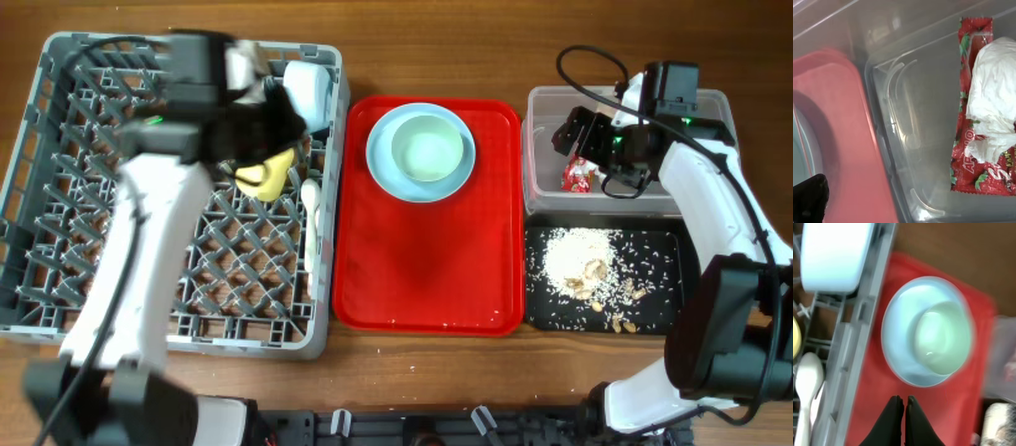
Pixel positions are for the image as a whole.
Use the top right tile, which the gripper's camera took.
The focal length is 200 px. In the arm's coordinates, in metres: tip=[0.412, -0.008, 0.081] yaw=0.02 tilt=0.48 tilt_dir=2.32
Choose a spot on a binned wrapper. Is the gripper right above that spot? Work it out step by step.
Binned wrapper: pixel (988, 176)
Spot straight below the gripper: (953, 147)
Offset right in the image ≈ 0.028 m
Offset up in the image ≈ -0.022 m
Image right, in the arm's axes = (cos(yaw), sin(yaw)) = (cos(0.02), sin(0.02)) = (1.000, 0.020)
Image up, in the arm's axes = (-sin(yaw), cos(yaw)) = (-0.020, 1.000)
Move = offset right × image right + offset up × image up = 0.028 × (1.000, 0.020) + (-0.022) × (-0.020, 1.000) = (0.028, -0.021) m
New position = tip + move = (0.412, -0.008) + (0.028, -0.021) = (0.440, -0.029) m
Distance to move = √(0.028² + (-0.021)²) = 0.035 m
Lined up (within 0.02 m)? 0.035 ≥ 0.02, so no
